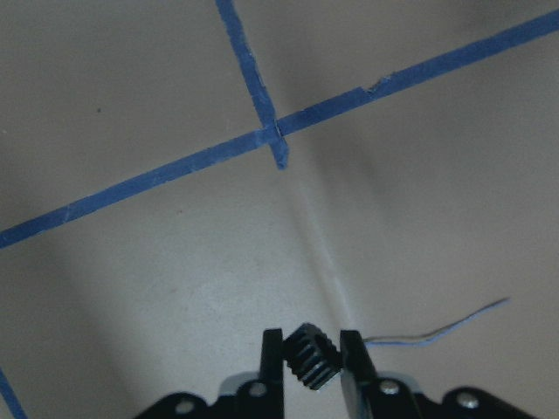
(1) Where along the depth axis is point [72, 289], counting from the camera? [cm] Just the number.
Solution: 26.5
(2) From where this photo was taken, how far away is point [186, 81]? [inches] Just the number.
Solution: 9.2
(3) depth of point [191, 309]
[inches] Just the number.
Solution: 10.3
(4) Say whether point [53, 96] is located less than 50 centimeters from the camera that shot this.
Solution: Yep.
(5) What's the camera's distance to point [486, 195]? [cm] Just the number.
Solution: 23.2
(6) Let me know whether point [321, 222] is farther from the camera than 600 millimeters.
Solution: Nope.
